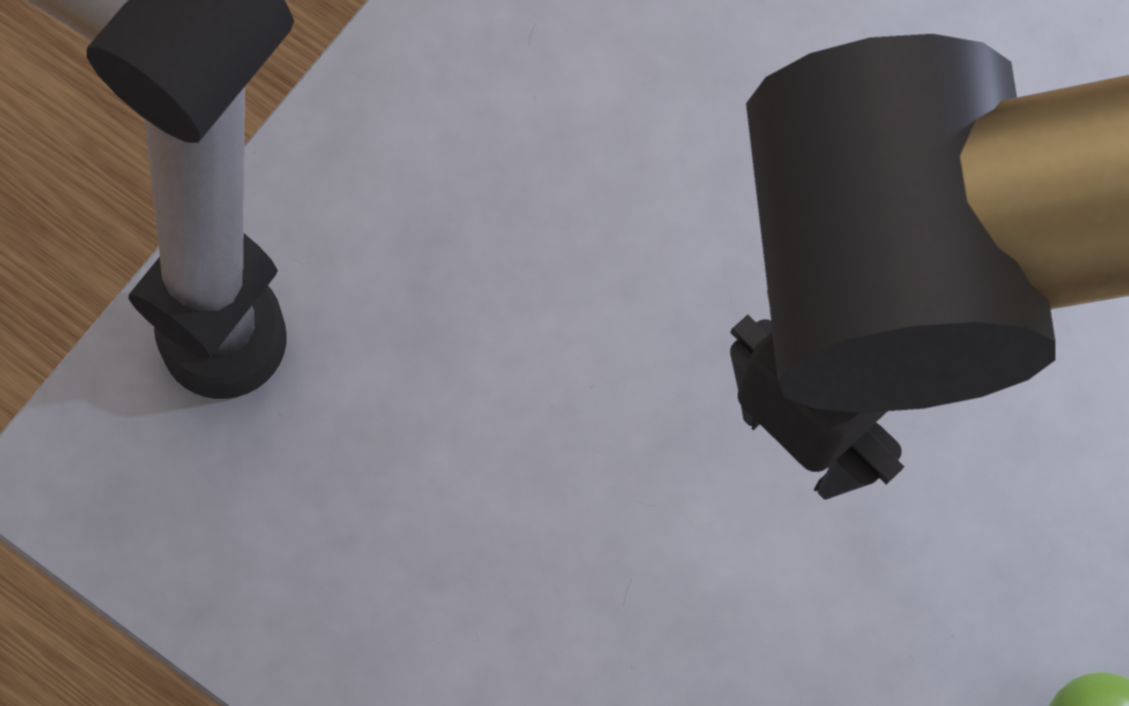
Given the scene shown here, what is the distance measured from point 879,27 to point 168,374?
50.8 cm

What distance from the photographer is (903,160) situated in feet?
2.700

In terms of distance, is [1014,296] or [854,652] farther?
[854,652]

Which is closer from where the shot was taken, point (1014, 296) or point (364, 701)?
point (1014, 296)

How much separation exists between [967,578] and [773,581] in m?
0.117

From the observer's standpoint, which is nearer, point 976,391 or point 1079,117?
point 1079,117

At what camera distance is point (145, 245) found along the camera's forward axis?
212.7cm

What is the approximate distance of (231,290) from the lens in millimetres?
1274

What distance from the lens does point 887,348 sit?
82.4 centimetres

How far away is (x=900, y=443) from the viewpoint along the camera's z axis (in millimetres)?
1399

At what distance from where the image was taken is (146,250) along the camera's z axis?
2125 millimetres

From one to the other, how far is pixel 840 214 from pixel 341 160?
2.218 feet

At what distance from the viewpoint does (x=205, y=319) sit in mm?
1289

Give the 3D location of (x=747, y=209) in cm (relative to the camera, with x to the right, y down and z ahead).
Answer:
(11.6, -9.1, 144.6)

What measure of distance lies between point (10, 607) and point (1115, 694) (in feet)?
3.534

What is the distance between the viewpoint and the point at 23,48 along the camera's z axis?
2.189 metres

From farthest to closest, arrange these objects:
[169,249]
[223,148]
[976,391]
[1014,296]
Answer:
1. [169,249]
2. [223,148]
3. [976,391]
4. [1014,296]

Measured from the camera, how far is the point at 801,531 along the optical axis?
137.9 cm

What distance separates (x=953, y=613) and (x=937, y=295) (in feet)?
1.948

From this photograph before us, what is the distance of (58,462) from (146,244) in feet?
2.511

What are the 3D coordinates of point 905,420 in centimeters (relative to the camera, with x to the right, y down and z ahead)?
(20.9, 4.1, 140.3)

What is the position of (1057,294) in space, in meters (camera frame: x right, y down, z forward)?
(0.179, -0.021, 0.833)

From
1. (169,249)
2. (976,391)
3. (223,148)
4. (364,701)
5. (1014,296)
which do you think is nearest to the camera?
(1014,296)
